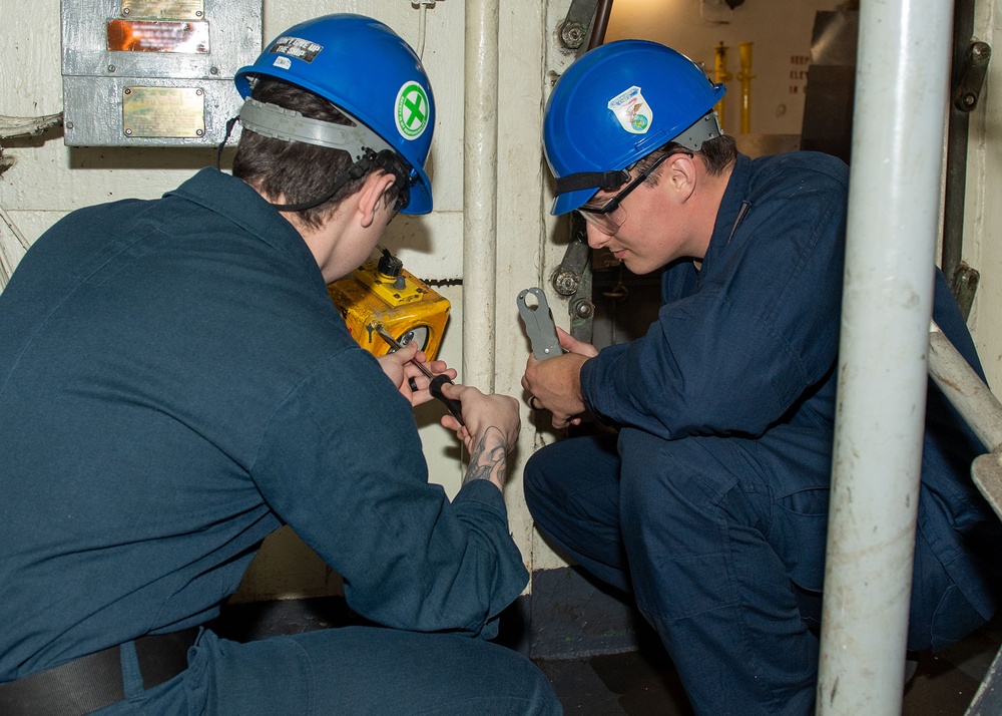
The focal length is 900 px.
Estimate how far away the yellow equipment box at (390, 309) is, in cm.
190.5
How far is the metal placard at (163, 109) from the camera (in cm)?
189.7
